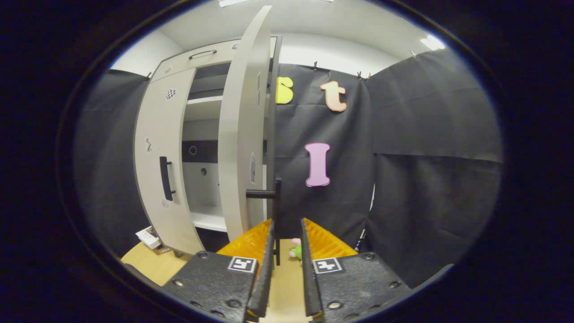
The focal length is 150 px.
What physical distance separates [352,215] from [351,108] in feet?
2.59

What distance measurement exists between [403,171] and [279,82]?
3.051ft

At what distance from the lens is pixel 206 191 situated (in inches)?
23.64

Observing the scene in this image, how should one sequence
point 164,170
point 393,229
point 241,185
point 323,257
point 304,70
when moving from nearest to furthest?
1. point 323,257
2. point 241,185
3. point 164,170
4. point 393,229
5. point 304,70

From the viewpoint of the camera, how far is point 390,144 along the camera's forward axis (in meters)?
0.66

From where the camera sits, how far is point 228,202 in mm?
92

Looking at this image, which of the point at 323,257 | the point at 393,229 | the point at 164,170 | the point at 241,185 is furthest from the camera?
the point at 393,229

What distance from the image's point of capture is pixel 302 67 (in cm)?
79.0

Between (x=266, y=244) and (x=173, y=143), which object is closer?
(x=266, y=244)

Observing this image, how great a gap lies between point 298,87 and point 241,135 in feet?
2.88

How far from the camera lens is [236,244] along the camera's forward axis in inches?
3.25

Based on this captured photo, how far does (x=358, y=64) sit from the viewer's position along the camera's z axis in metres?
0.81

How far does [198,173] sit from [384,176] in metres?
1.01

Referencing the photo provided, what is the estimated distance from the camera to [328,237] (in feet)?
0.32

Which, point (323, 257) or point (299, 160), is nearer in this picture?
point (323, 257)

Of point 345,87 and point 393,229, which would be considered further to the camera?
point 345,87

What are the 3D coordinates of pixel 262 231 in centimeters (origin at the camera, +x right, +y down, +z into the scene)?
(-2.2, 6.4, 10.8)

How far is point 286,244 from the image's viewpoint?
73.0cm

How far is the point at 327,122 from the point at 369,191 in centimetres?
56.6

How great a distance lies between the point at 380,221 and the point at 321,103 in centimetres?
93.1

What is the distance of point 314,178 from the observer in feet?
2.67

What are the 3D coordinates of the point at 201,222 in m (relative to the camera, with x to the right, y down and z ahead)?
(-0.296, 0.221, 0.389)

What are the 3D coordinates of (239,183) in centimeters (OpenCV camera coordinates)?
(-3.4, 1.5, 9.6)
